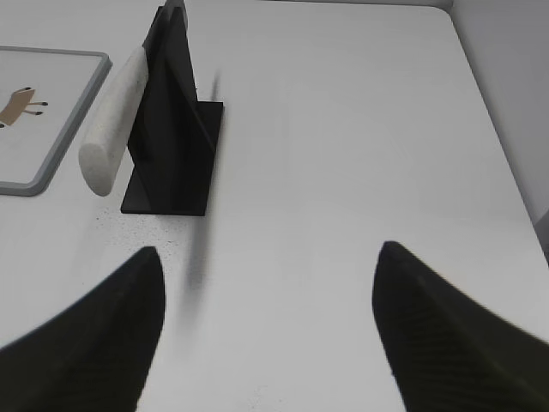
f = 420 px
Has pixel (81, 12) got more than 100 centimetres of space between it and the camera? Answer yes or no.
No

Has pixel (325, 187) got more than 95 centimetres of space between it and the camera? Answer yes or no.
No

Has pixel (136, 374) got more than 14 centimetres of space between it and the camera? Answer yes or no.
No

